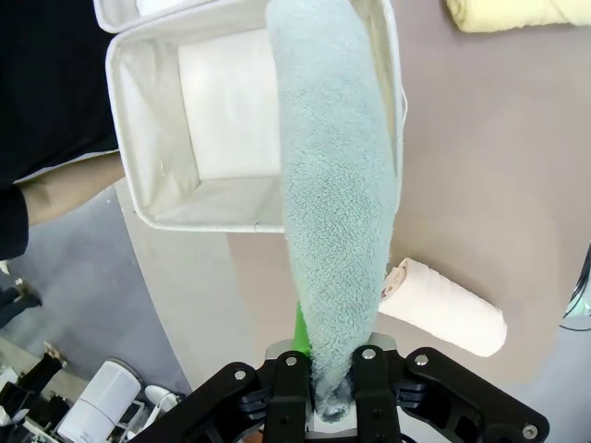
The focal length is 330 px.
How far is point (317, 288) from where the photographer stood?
12.2 centimetres

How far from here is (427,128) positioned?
377mm

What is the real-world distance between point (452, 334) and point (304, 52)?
429 millimetres

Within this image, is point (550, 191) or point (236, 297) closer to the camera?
point (550, 191)

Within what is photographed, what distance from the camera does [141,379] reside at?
247.3 cm

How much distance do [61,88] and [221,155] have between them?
0.793 feet

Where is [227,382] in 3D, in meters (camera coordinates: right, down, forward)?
(-0.021, 0.050, 0.097)

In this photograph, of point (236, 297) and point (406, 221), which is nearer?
point (406, 221)

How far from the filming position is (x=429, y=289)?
1.360 feet

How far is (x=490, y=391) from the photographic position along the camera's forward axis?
3.09 inches

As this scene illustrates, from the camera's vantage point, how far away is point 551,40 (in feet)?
0.922

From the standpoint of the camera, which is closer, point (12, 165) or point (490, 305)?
point (12, 165)

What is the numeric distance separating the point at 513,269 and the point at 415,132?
26.9 cm

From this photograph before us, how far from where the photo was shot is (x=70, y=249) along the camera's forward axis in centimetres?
195.1

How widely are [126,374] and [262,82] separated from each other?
2.773 m

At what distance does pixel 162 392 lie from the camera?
2401 millimetres

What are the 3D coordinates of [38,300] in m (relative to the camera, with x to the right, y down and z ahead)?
(-2.380, 0.699, 2.413)

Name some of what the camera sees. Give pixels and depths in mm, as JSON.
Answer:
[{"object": "towel", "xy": [337, 184], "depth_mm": 128}, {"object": "bin", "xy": [120, 120], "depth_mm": 313}]
